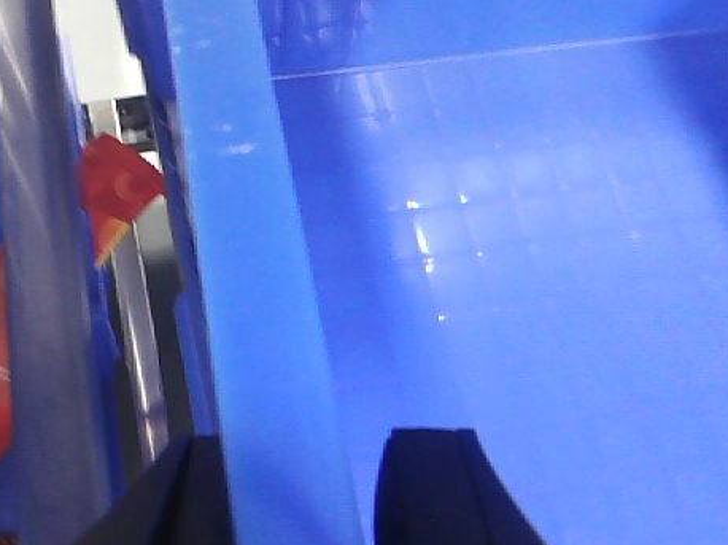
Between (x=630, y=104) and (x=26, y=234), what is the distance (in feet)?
0.96

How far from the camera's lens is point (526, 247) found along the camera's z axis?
308 millimetres

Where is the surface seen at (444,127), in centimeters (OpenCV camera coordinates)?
(3.3, -5.9, 32.6)

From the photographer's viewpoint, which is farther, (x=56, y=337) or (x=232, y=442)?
(x=56, y=337)

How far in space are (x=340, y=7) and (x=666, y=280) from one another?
0.530 feet

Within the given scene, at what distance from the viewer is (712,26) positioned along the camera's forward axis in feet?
1.18

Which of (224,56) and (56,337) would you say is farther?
(56,337)

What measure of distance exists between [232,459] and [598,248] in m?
0.24

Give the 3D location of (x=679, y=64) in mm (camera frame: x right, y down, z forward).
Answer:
(136, -90, 352)

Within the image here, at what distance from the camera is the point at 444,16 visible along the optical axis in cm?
31.3

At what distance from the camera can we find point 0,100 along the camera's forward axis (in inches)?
17.16

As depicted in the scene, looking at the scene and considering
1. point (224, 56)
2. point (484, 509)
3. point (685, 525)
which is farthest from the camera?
point (685, 525)

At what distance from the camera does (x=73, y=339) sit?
0.37 metres

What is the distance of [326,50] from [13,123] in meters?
0.21

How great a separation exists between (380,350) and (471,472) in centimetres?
18.7

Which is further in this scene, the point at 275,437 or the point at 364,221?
the point at 364,221

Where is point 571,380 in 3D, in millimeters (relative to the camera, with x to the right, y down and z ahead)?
(73, 38, 288)

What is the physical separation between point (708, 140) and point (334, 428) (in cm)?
28.5

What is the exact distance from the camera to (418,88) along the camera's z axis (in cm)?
33.2

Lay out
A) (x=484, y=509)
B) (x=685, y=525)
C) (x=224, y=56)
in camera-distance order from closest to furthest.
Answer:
(x=484, y=509), (x=224, y=56), (x=685, y=525)

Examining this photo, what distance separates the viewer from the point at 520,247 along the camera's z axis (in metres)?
0.31

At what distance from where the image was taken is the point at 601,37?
34.8 centimetres

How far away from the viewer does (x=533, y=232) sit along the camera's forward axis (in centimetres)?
31.1
